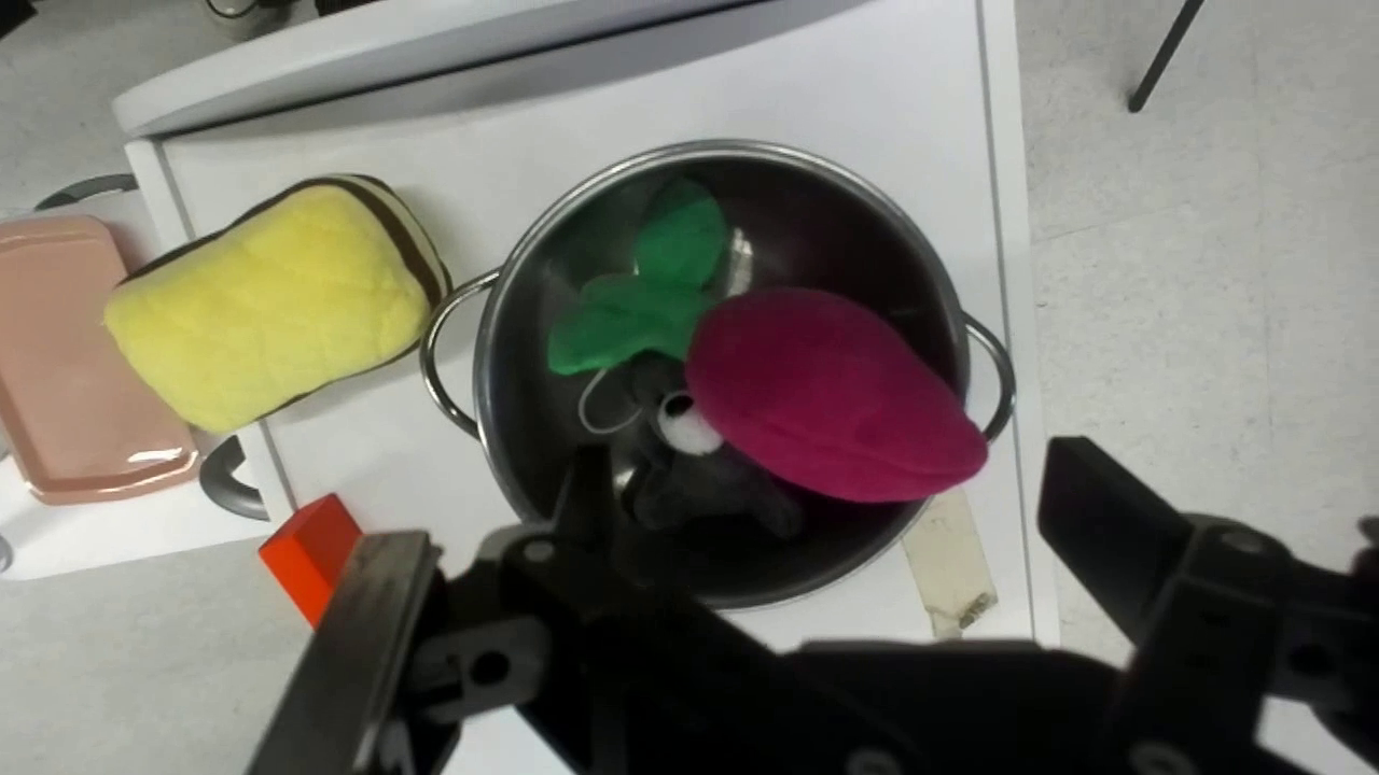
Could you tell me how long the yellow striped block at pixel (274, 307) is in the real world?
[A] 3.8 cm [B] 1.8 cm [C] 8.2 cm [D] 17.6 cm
C
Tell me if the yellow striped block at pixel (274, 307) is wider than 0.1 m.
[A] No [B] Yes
A
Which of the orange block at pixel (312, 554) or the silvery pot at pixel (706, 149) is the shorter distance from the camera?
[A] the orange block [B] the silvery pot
B
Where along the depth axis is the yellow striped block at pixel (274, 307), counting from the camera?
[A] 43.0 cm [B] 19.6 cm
B
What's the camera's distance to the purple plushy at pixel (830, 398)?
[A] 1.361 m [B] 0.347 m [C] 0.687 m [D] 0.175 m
D
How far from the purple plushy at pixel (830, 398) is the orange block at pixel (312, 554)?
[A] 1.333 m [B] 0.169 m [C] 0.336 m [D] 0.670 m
B
